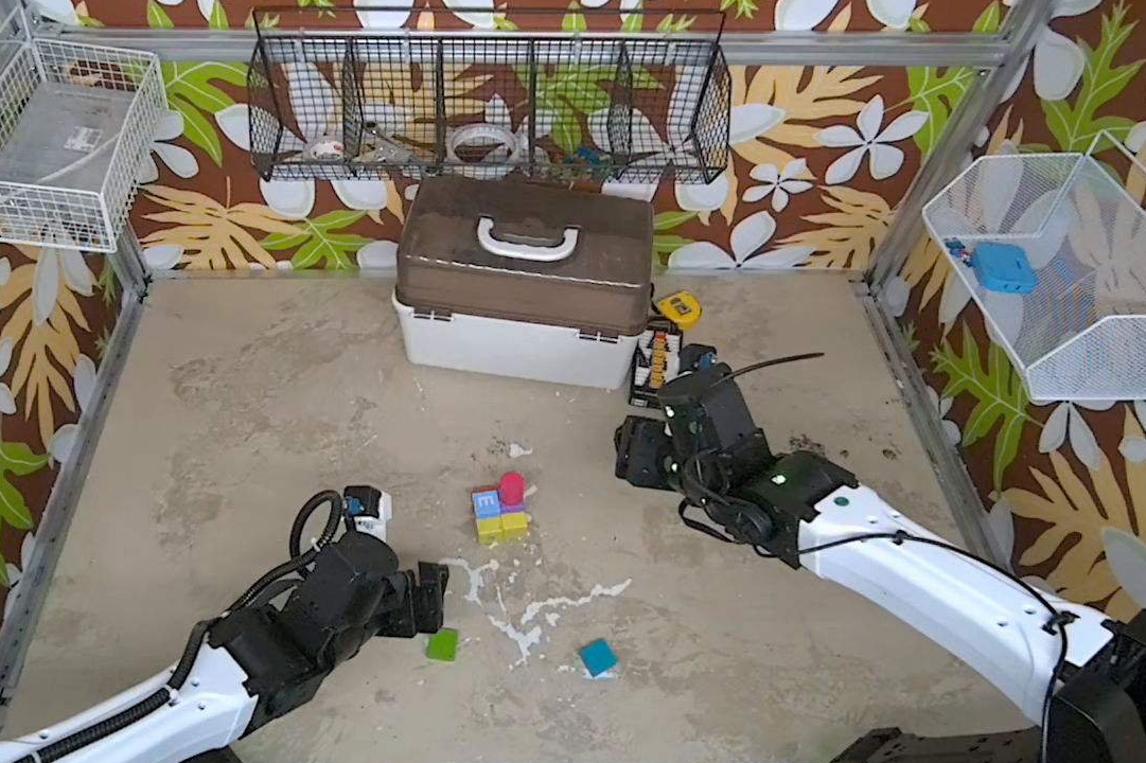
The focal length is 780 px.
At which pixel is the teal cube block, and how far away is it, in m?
(599, 657), 0.863 m
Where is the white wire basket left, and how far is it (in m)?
(56, 143), 0.873 m
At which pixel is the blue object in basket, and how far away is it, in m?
(1004, 267), 0.870 m
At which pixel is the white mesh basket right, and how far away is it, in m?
(1130, 295), 0.792 m
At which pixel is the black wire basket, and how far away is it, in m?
(443, 95), 0.985 m
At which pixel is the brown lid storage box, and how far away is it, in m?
(503, 281), 0.939 m
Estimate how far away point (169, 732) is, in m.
0.52
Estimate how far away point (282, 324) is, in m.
1.17
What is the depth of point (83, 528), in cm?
97.6
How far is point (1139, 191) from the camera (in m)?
0.78
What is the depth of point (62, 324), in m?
1.06
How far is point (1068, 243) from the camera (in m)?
0.88
